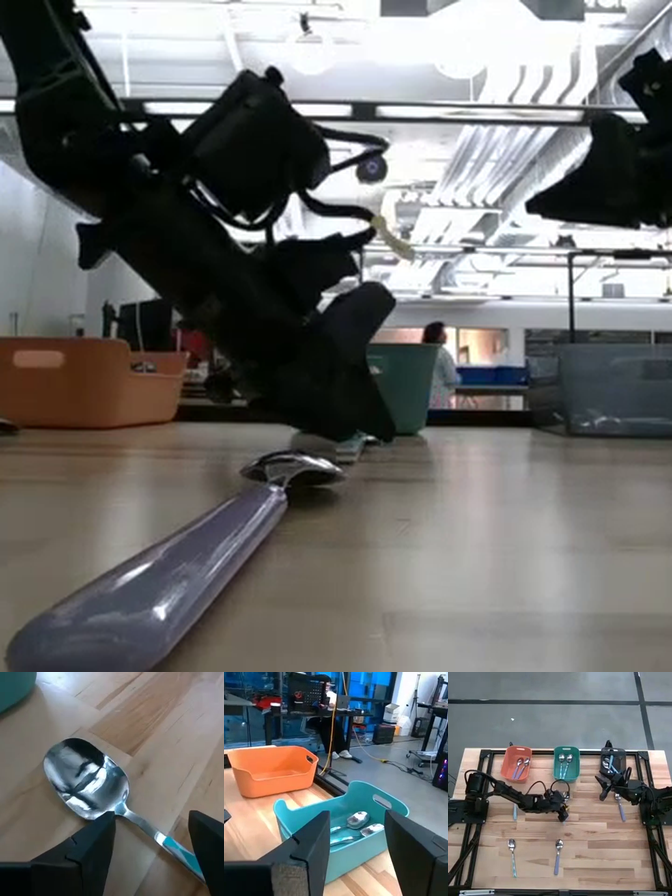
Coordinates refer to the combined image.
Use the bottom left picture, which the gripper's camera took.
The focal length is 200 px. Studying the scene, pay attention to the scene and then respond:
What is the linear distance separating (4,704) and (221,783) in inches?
5.58

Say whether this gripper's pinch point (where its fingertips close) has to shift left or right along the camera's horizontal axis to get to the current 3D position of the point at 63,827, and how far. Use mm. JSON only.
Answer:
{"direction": "left", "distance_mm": 47}

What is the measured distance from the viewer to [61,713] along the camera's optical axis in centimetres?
13.9

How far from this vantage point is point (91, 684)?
0.155m

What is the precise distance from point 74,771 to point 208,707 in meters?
0.113

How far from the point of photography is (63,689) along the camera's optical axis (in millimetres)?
150

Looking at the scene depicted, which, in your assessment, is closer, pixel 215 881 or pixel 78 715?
pixel 215 881

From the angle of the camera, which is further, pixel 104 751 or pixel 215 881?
pixel 104 751

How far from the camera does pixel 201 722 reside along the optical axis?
13.9 cm

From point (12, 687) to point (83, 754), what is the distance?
0.065m

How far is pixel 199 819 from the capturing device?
3.48 inches

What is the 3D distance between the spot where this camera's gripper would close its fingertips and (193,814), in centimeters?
2.1

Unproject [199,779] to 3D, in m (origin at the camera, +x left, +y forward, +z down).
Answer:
(-0.053, 0.116, -0.002)

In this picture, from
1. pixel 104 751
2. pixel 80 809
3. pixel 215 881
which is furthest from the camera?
pixel 104 751

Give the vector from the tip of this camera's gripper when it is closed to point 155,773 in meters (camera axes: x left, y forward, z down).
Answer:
(-0.003, 0.011, -0.027)

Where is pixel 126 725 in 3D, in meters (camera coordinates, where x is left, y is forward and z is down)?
(-0.010, 0.136, -0.040)

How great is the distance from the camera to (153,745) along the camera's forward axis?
0.128 metres

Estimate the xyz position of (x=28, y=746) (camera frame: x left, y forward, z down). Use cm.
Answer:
(4.9, 12.6, -2.2)

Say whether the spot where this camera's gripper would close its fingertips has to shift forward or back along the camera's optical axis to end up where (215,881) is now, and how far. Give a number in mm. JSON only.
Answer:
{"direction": "back", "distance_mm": 32}

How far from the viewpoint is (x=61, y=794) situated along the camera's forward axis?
4.19 inches

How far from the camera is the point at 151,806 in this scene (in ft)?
0.355

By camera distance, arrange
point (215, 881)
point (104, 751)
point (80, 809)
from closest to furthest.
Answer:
point (215, 881)
point (80, 809)
point (104, 751)

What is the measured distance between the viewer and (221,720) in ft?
0.460

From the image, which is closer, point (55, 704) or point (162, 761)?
point (162, 761)

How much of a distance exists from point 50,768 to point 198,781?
0.085m

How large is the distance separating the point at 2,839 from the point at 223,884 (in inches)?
3.85

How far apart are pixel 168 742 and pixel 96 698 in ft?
0.202
